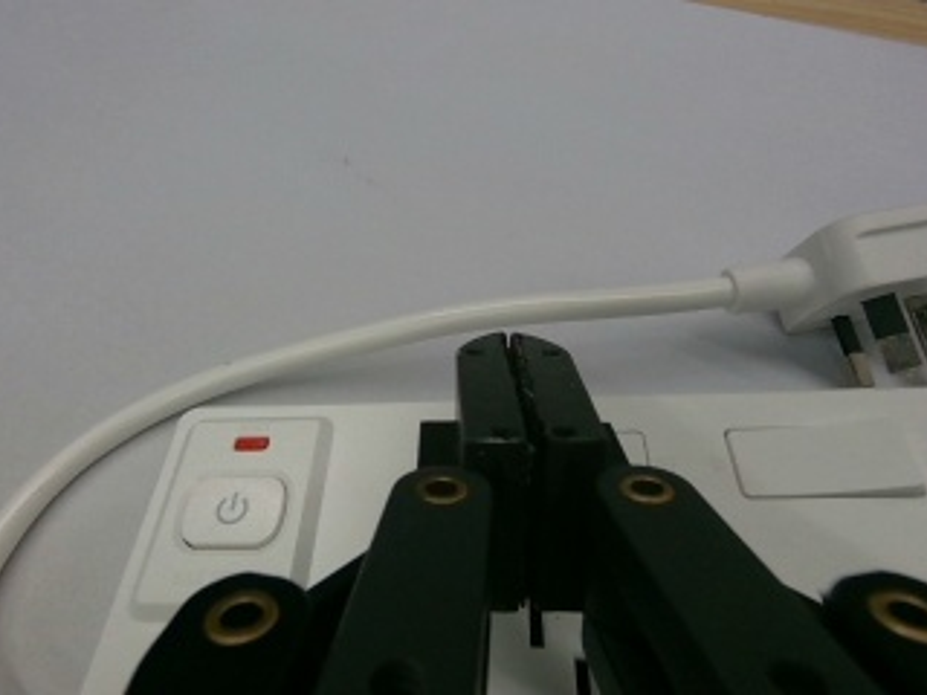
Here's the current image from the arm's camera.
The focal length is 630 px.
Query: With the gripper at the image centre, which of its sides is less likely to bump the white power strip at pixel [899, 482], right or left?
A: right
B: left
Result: B
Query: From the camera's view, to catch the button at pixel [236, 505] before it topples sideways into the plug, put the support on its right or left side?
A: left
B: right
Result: B
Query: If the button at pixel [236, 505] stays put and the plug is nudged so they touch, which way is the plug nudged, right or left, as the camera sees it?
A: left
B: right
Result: A
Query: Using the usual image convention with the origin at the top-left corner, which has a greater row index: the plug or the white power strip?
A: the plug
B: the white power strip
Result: B
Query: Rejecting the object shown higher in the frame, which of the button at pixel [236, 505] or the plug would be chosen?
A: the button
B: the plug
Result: A
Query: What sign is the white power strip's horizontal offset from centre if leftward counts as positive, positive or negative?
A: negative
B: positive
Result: A
